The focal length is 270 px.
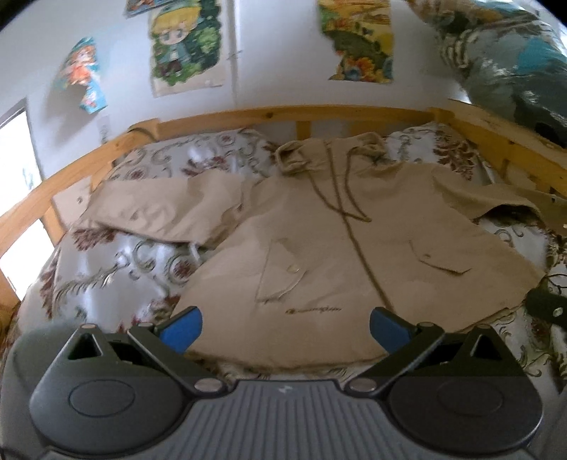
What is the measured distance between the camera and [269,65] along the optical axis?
0.729 metres

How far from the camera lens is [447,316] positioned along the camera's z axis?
1.024ft

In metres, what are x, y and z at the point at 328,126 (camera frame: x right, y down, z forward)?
(0.141, -0.399, 0.812)

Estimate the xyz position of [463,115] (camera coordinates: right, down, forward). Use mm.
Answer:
(626, -463, 695)

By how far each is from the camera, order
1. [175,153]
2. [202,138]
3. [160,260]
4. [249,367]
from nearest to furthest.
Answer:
1. [249,367]
2. [160,260]
3. [175,153]
4. [202,138]

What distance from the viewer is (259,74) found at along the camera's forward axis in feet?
2.433

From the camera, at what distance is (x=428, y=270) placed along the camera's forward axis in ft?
1.332

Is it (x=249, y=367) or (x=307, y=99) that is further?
(x=307, y=99)

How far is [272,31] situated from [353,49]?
0.283 metres

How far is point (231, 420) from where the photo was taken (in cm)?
4.7

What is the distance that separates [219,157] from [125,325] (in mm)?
524

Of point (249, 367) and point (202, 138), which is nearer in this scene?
point (249, 367)

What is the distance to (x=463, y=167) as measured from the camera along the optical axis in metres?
0.611

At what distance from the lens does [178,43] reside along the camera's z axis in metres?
0.642

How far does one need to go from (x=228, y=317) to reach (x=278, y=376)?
10.2cm

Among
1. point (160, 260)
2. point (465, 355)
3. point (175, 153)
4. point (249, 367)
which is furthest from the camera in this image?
point (175, 153)

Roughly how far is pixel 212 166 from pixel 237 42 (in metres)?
0.461

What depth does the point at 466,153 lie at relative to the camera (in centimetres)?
63.1

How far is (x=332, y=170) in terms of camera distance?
63.9 cm

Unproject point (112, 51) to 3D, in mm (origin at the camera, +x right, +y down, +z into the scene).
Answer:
(-635, -711, 602)

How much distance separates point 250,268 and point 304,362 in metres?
0.185

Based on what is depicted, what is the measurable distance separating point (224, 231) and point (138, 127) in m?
0.556

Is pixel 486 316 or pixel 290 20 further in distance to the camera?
pixel 290 20
